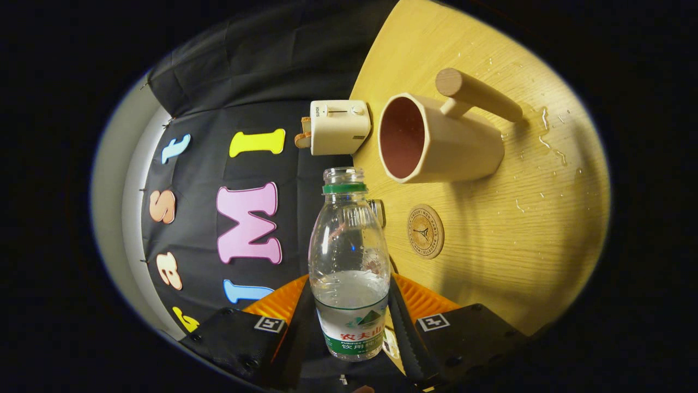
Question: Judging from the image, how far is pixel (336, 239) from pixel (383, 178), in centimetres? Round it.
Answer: 32cm

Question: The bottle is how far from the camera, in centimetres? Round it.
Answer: 10cm

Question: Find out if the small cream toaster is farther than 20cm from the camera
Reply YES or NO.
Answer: YES

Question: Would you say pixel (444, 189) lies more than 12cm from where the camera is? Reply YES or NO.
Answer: YES

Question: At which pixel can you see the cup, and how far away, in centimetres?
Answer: (436, 140), 9cm

